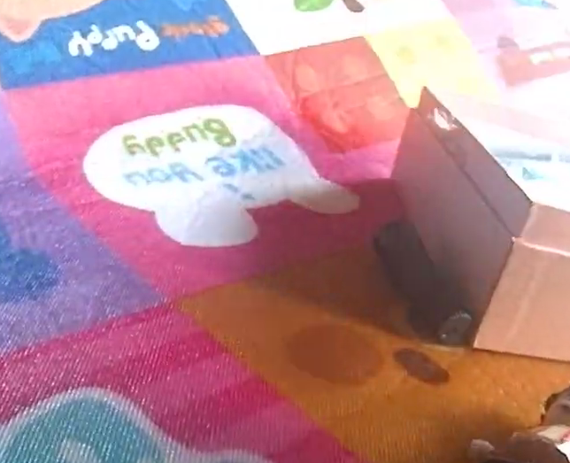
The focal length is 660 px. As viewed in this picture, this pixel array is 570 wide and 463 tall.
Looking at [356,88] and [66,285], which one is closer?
[66,285]

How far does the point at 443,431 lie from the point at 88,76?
30.1cm

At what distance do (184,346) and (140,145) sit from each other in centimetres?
18.4

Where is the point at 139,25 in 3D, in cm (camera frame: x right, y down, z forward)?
(-10.2, -14.4, 43.6)

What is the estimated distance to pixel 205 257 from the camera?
0.965 feet

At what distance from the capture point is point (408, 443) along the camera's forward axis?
0.205 metres

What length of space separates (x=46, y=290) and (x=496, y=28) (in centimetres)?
48.4

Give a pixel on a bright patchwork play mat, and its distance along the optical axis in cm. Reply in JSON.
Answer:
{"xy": [42, 335], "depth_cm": 22.0}

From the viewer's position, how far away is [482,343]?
0.261 m

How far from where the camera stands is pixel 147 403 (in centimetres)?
20.0

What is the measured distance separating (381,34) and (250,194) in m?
0.233

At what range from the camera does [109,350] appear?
221 mm

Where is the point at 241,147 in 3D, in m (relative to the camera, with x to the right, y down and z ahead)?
(-0.028, -0.053, 0.414)

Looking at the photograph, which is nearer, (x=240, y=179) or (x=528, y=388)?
(x=528, y=388)

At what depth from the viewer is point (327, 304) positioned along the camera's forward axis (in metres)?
0.276

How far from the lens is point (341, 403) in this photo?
21.8 centimetres

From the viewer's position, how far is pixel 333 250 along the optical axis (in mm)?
322

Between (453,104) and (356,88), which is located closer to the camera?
(453,104)
